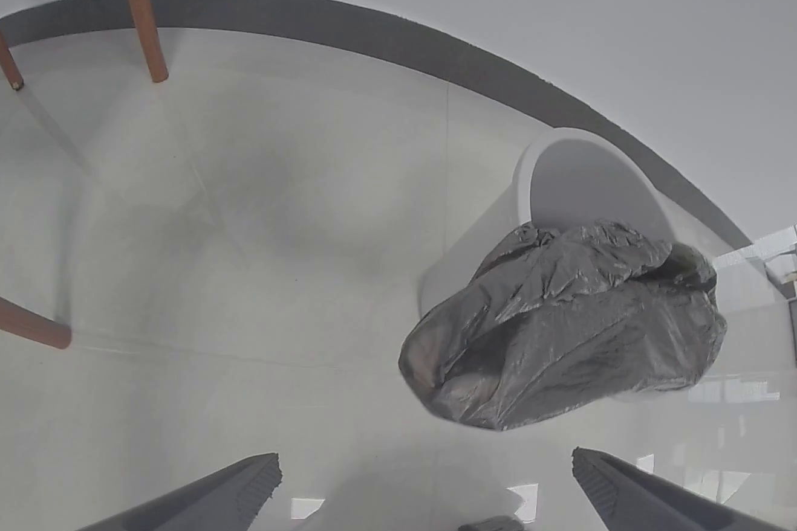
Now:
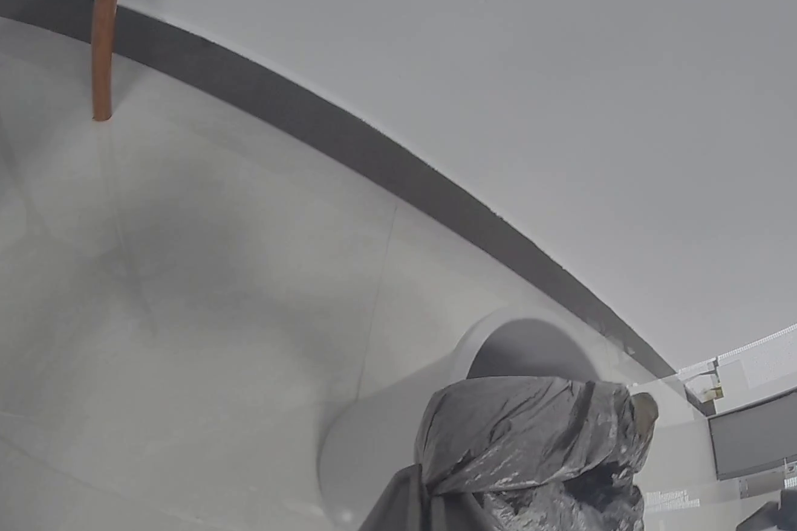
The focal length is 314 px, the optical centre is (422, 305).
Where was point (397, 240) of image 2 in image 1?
[454, 120]
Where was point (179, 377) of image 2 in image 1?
[290, 260]
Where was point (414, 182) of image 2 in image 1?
[458, 64]
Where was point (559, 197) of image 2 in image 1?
[603, 55]
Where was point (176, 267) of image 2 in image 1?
[266, 176]
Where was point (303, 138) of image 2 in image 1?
[344, 47]
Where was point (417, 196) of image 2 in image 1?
[464, 76]
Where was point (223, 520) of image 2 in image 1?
[345, 370]
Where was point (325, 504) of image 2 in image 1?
hidden
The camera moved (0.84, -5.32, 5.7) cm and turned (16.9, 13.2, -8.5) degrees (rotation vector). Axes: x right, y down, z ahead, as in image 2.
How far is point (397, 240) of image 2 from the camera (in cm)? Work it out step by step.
In image 1: (454, 120)
Lens distortion: too large to triangulate
Estimated depth ~ 52.5 cm
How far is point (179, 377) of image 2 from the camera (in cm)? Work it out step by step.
In image 1: (290, 260)
Lens distortion: too large to triangulate
Estimated depth ~ 25.8 cm
